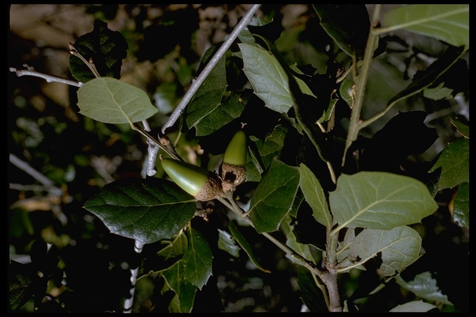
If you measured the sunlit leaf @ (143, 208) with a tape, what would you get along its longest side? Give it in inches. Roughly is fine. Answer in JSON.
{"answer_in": 2}

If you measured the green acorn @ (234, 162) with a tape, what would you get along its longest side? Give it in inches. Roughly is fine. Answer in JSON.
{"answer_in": 1}

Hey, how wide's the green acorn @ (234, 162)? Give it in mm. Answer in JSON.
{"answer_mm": 9}

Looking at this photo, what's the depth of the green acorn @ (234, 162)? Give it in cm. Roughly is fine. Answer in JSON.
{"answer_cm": 18}

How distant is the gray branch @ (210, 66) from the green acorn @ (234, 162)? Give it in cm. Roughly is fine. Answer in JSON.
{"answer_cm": 4}

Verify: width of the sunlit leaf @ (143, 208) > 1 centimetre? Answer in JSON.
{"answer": true}

